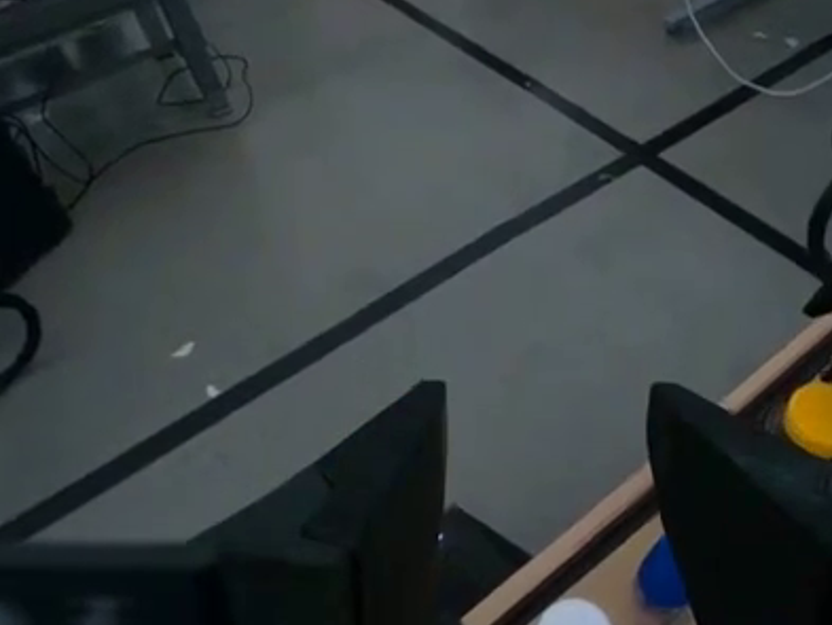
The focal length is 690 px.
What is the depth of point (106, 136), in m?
2.455
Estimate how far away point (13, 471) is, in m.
1.573
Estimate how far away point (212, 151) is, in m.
2.355
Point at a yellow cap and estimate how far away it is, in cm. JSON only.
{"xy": [826, 412], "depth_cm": 42.2}
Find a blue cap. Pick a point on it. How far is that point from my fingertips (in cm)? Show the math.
Where the fingertips would meet: pixel (559, 421), depth ≈ 11.0 cm
Blue cap: pixel (657, 573), depth ≈ 41.5 cm
Forward = object depth − fingertip depth = 41.5 − 11.0 = 30.5 cm
Right of the fingertips ≈ 8.8 cm
Down from the fingertips ≈ 14.6 cm
Total distance = √(forward² + right² + down²) = √(30.5² + 8.8² + 14.6²) = 34.9 cm
